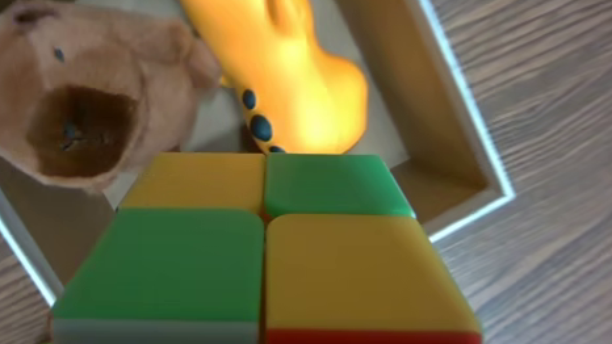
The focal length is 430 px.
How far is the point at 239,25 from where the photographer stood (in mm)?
189

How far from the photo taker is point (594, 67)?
286 millimetres

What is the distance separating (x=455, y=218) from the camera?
7.16 inches

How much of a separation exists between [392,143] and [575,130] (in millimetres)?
123

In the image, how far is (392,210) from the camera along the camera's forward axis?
0.072 meters

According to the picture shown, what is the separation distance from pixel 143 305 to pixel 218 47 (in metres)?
0.172

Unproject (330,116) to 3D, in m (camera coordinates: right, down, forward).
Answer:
(0.011, -0.026, 0.203)

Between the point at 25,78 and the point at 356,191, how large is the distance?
0.126m

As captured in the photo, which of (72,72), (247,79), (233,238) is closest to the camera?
(233,238)

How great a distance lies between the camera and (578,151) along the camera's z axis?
0.295m

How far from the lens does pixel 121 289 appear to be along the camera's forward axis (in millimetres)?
51

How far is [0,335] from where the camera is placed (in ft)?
0.857

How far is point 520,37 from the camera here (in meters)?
0.276

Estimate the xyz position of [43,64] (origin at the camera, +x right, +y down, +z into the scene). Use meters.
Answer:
(-0.090, -0.037, 0.136)

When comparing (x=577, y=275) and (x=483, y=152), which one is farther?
(x=577, y=275)

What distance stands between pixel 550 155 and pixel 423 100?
0.452ft

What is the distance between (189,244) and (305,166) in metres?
0.032

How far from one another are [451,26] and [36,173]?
0.241 meters

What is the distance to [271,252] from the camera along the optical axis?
0.194 feet

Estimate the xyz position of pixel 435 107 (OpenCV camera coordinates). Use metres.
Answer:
(0.057, -0.029, 0.196)

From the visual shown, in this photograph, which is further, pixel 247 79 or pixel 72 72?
pixel 247 79

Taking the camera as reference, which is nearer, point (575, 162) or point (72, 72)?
point (72, 72)

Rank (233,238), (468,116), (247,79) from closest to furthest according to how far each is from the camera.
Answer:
(233,238) < (468,116) < (247,79)
